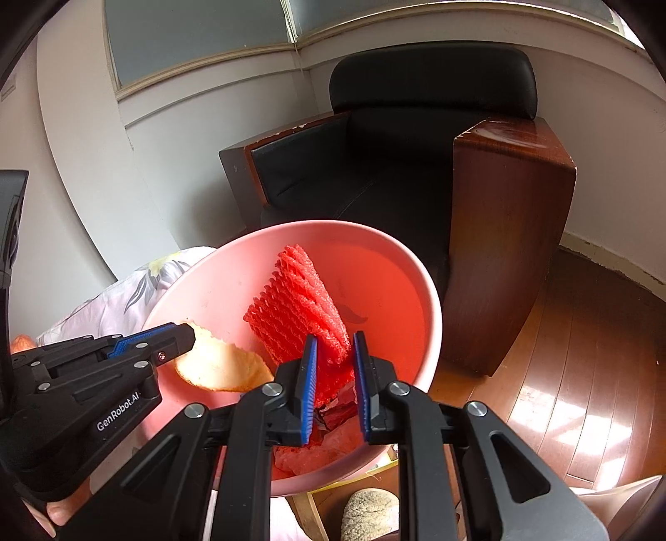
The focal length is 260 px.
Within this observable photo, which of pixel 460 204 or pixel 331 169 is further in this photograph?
pixel 331 169

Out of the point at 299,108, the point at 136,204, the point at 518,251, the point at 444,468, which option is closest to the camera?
the point at 444,468

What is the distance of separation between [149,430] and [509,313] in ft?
1.700

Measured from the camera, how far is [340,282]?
264 millimetres

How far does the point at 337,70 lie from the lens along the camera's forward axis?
2.717 feet

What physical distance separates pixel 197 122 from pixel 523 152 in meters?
1.191

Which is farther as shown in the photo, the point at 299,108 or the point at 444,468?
the point at 299,108

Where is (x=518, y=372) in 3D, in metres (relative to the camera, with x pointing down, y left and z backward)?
(0.261, -0.488, -0.514)

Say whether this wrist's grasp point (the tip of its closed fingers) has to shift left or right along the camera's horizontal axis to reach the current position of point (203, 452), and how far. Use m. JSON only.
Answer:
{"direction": "left", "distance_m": 0.037}

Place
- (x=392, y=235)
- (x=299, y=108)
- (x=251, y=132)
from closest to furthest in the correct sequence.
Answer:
(x=392, y=235) → (x=251, y=132) → (x=299, y=108)

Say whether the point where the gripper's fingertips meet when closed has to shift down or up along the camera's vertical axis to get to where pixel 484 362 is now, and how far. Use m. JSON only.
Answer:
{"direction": "down", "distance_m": 0.171}

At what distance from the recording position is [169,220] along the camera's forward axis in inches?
38.37

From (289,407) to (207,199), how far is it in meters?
1.232

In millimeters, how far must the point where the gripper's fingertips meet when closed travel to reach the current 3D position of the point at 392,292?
93

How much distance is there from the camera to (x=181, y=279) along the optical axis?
0.690 ft

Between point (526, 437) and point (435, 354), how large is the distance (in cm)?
60.4

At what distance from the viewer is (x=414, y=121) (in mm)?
712

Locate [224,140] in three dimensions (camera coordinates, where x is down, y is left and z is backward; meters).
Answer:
(-0.634, 0.522, -1.015)

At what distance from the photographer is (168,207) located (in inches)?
37.36

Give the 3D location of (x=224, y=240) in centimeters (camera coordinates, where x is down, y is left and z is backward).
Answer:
(-17.5, 56.3, -122.6)

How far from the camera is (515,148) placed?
0.783 feet

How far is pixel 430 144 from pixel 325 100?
2.846 feet

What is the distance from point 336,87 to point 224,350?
1088 millimetres

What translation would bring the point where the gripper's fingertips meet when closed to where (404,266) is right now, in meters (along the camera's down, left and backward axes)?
(-0.042, -0.049, -0.048)

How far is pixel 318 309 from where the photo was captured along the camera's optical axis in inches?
5.20

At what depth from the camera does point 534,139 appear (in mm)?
286
